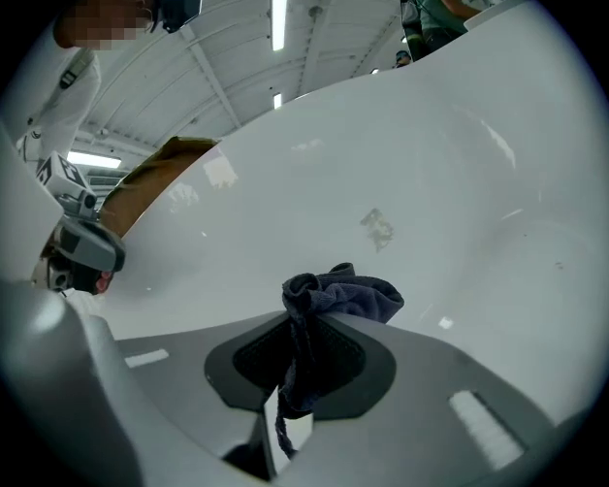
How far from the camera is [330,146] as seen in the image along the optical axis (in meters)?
0.191

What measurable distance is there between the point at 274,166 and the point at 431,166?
29.0 centimetres

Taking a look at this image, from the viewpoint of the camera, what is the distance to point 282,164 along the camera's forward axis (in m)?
0.185

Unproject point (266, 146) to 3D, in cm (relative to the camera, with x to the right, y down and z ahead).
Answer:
(-5.4, -13.4, 17.8)

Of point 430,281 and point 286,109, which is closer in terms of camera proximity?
point 286,109

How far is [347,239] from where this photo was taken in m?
0.208

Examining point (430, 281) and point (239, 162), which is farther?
point (430, 281)

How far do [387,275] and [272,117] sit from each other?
1.002 ft

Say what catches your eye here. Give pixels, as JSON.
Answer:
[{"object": "dark cloth", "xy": [343, 289]}]

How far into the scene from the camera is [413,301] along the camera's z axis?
222 millimetres

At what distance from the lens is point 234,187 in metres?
0.178

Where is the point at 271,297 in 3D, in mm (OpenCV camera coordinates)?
(-48, 77, 201)

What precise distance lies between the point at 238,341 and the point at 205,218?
17.5cm

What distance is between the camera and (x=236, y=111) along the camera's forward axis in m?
2.408

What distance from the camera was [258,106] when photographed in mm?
2625

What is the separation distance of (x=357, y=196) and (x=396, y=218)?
7.8cm

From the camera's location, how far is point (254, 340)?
0.064 m
